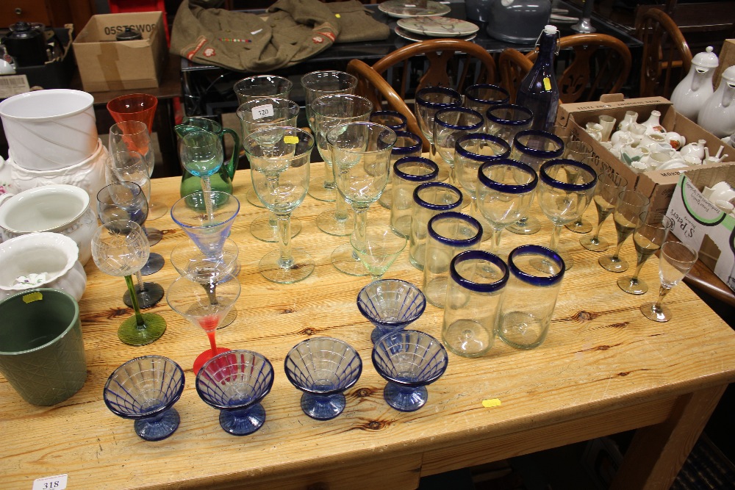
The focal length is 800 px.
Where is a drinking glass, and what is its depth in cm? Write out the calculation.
Position in the image: (282, 194)
Edges: (276, 126), (287, 283)
Apparent size = sqrt((287 - 276)**2 + (283 - 126)**2) = 157 px
Physical size ~ 22.1 cm
Distance = focal length * physical size / apparent size = 800 * 22.1 / 157 = 112.6 cm
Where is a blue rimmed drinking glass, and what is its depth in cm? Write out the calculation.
Position in the image: (473, 302)
Edges: (464, 356), (482, 250)
Apparent size = sqrt((482 - 464)**2 + (356 - 250)**2) = 108 px
Physical size ~ 13.5 cm
Distance = focal length * physical size / apparent size = 800 * 13.5 / 108 = 100.0 cm
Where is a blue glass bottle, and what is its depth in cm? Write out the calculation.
Position in the image: (542, 83)
Edges: (537, 128), (547, 26)
Apparent size = sqrt((547 - 537)**2 + (128 - 26)**2) = 102 px
Physical size ~ 17.4 cm
Distance = focal length * physical size / apparent size = 800 * 17.4 / 102 = 136.5 cm
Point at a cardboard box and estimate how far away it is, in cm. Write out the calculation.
Position in the image: (121, 54)
Edges: (77, 65), (165, 39)
Apparent size = sqrt((165 - 77)**2 + (65 - 39)**2) = 92 px
Physical size ~ 23.6 cm
Distance = focal length * physical size / apparent size = 800 * 23.6 / 92 = 205.2 cm
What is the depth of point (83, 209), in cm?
108.0
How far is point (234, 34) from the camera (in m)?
2.135
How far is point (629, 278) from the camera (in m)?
1.152
